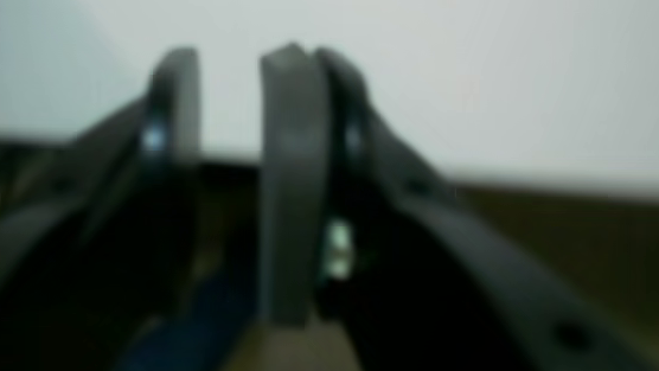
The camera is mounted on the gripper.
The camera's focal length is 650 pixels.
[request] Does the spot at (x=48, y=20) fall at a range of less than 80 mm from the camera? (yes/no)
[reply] no
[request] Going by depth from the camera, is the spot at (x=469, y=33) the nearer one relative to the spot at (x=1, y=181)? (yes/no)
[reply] yes
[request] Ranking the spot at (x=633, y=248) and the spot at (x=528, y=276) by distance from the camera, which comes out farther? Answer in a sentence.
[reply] The spot at (x=633, y=248) is further.
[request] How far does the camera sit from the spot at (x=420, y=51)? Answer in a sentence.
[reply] It's about 169 mm away.
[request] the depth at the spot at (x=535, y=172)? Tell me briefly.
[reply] Roughly 174 mm from the viewpoint.
